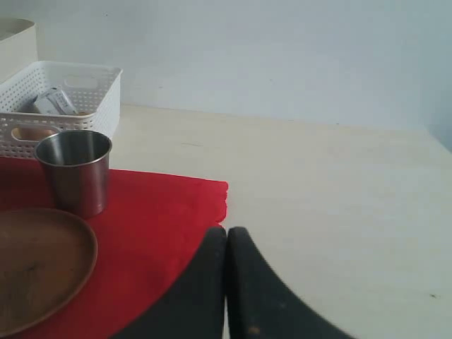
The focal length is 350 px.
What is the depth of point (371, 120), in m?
0.691
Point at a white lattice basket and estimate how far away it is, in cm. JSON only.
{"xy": [92, 86], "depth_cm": 62.2}
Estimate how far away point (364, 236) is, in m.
0.423
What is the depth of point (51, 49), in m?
0.654
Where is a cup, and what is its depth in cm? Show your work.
Pixel: (73, 157)
Endpoints: (67, 210), (75, 130)
Span in pixels = √((75 - 67)² + (210 - 130)²) = 80 px
Physical span ≈ 9.2 cm
Depth = focal length × physical span / span in pixels = 350 × 9.2 / 80 = 40.2 cm
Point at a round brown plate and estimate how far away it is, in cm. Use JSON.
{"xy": [47, 245], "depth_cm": 34.9}
